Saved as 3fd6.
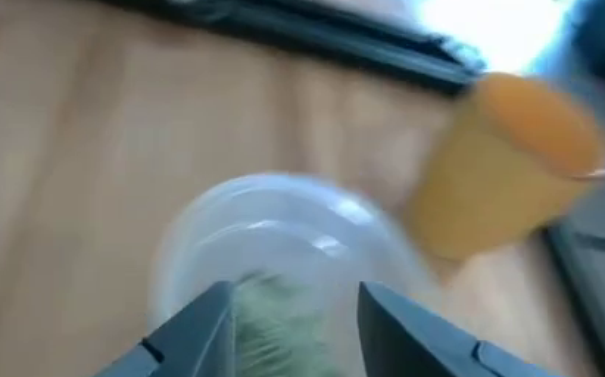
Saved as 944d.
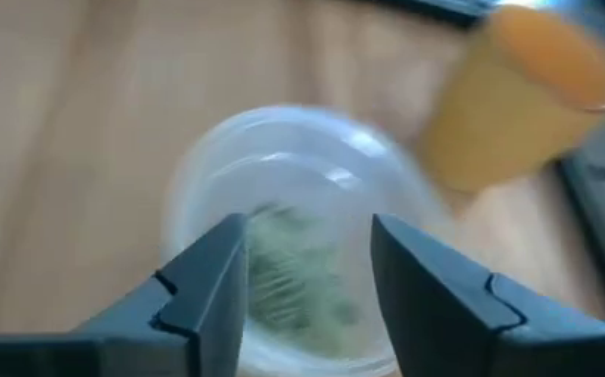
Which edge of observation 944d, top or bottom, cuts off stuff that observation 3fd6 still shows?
Top
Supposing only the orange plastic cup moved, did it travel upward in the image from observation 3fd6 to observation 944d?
Yes
